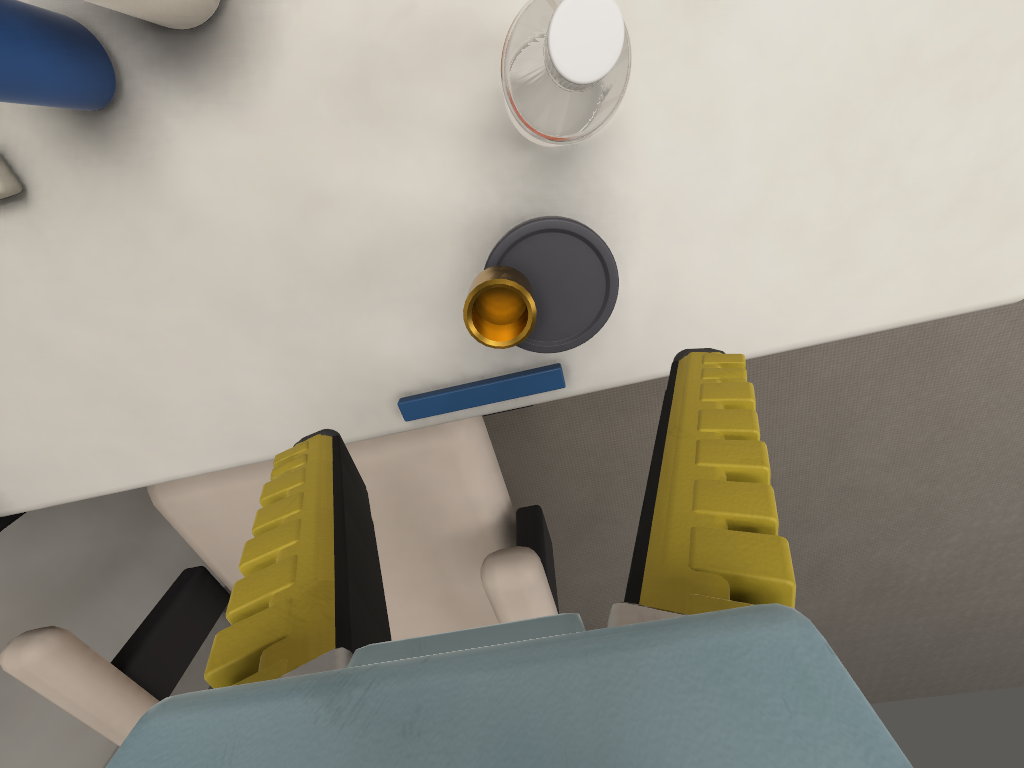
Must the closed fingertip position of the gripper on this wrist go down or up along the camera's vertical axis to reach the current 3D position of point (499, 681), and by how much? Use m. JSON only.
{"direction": "down", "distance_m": 0.016}

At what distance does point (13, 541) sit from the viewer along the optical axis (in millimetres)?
769

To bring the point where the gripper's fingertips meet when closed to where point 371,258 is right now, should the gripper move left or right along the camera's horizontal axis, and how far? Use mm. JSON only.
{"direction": "left", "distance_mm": 100}

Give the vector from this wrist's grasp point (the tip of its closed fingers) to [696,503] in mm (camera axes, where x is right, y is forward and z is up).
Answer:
(33, -68, -6)

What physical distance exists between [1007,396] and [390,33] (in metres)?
1.822

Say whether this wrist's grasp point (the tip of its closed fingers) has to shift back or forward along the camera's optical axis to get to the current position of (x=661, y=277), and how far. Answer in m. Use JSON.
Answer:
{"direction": "forward", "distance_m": 0.168}

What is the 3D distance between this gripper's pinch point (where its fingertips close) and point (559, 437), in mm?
1177

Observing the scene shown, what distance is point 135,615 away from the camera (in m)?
0.939

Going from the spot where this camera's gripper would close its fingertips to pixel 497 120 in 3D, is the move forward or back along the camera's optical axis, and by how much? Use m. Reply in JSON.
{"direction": "forward", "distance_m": 0.121}

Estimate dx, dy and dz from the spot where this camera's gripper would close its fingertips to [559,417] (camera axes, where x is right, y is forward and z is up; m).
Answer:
(0.144, 1.122, -0.086)

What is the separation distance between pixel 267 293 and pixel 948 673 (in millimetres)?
3075

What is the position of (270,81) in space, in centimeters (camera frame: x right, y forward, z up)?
(-14.5, 25.1, 18.1)

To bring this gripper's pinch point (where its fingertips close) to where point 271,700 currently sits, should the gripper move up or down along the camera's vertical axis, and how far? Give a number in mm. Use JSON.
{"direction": "down", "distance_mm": 21}

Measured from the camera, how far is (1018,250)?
29.8 cm

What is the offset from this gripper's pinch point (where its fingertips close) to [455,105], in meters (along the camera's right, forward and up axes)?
(-0.033, 0.117, 0.185)

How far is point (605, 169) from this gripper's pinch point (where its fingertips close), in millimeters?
214

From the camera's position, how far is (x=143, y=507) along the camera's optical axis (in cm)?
100.5

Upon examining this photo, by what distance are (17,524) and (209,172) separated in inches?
38.00

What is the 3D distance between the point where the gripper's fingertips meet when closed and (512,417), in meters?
1.126

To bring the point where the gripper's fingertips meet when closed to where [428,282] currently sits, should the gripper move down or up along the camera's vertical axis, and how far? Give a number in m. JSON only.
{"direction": "up", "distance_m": 0.090}
